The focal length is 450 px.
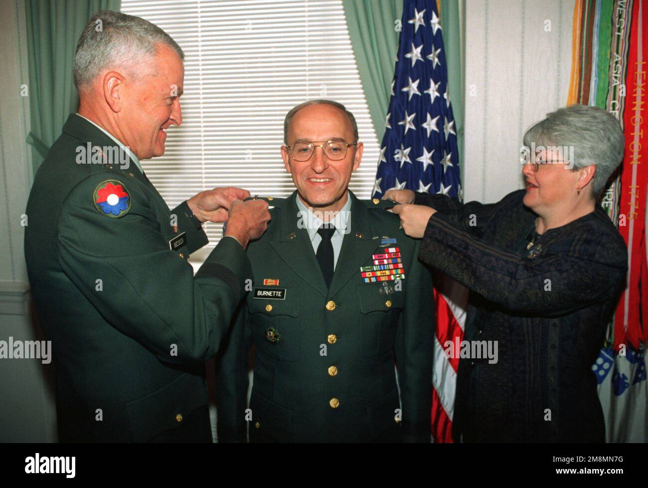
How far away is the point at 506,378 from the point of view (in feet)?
7.21

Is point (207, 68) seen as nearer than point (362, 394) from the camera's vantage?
No

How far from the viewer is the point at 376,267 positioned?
6.63 feet

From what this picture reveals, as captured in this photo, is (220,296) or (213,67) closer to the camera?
(220,296)

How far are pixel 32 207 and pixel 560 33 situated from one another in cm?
317

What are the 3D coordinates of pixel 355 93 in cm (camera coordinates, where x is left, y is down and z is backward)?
(-24, -115, -341)

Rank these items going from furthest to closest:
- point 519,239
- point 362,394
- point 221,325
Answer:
1. point 519,239
2. point 362,394
3. point 221,325

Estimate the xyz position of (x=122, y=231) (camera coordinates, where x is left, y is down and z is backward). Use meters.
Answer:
(0.62, -0.04, -1.39)

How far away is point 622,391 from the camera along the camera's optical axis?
3.06m

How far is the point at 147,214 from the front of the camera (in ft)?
4.92

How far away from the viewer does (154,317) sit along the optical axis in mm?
1400

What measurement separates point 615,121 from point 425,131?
1.21 meters

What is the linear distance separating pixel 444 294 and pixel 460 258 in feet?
3.82

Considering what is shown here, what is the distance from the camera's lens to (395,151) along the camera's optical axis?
305cm

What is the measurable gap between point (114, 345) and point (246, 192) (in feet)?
3.39

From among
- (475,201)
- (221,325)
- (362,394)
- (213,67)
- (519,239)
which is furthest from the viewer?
(213,67)

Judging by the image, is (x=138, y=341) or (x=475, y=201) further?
(x=475, y=201)

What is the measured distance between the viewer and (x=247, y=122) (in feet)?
11.7

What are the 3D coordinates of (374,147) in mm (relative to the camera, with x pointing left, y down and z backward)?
(-386, -744, -3461)

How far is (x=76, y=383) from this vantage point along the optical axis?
5.29ft

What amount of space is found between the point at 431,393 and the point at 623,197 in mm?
1888

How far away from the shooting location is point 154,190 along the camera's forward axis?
169cm

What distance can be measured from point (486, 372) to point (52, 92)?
11.9 ft
